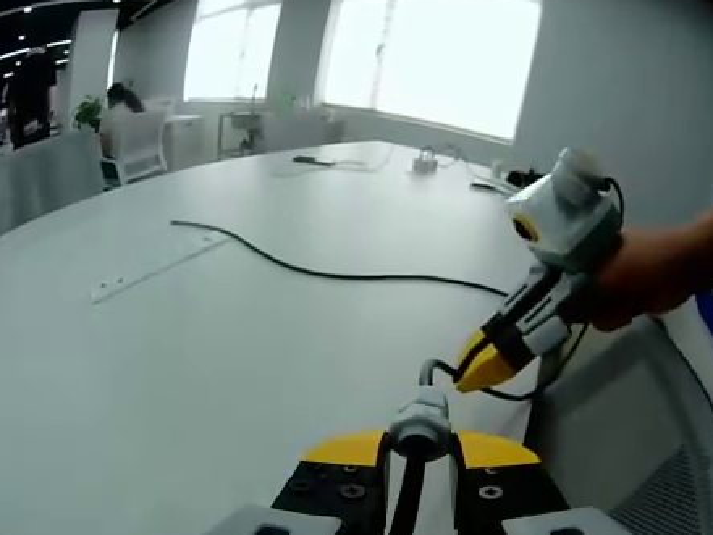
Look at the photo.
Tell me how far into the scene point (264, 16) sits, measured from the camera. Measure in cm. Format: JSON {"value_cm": 302.5}
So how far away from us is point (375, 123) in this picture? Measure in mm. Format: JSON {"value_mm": 2725}
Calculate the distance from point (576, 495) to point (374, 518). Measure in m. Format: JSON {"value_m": 0.280}
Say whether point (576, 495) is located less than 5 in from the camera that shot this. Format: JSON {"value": false}
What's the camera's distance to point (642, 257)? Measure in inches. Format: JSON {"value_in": 7.3}
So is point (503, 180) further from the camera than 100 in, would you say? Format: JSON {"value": false}
